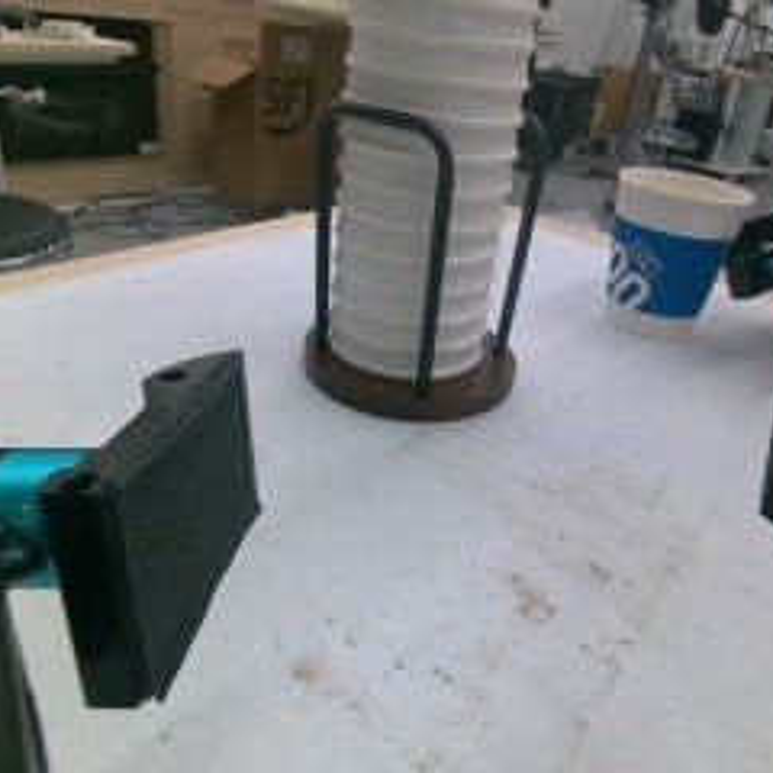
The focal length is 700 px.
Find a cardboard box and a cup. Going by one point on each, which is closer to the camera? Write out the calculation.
Cardboard box: pixel (275, 75), depth: about 237.6 cm
Cup: pixel (681, 210), depth: about 39.2 cm
Depths: 39.2 < 237.6
Closer to the camera: cup
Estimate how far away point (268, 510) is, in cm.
25.3
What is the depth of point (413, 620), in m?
0.22
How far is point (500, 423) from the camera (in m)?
0.33
